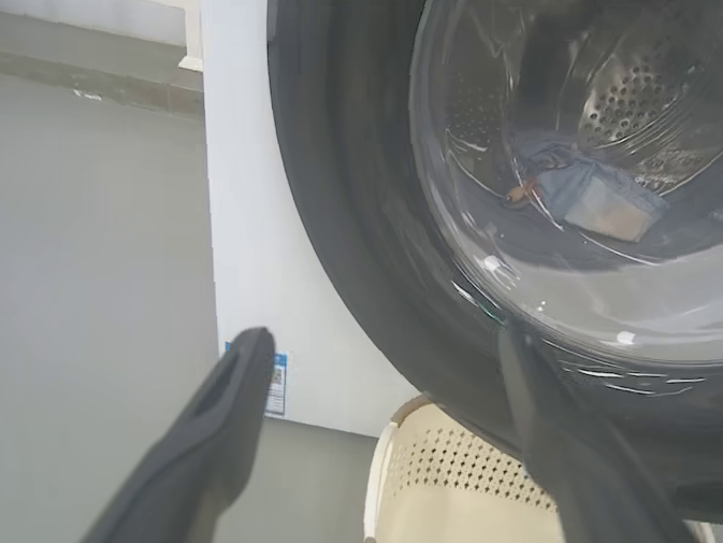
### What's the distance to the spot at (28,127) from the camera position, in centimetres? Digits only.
99.6

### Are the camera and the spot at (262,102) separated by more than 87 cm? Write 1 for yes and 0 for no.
0

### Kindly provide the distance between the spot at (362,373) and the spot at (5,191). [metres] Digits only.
0.695

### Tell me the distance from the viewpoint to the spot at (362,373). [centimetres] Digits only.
52.6

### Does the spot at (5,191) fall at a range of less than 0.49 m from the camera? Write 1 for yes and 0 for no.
0

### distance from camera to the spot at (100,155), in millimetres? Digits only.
955

